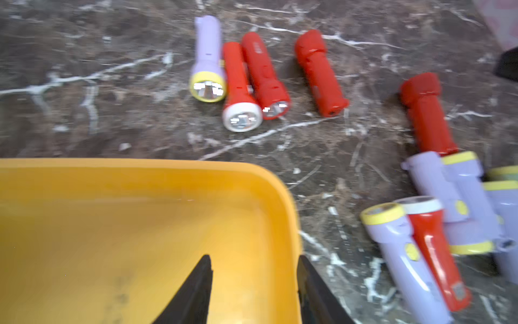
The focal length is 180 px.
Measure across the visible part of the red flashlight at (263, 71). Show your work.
True span ≈ 12.7 cm
Edges: (249, 32), (279, 116)
Apparent span = √((279 - 249)² + (116 - 32)²) = 89 px
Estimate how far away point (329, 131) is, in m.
0.279
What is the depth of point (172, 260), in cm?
19.8
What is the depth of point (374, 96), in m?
0.310
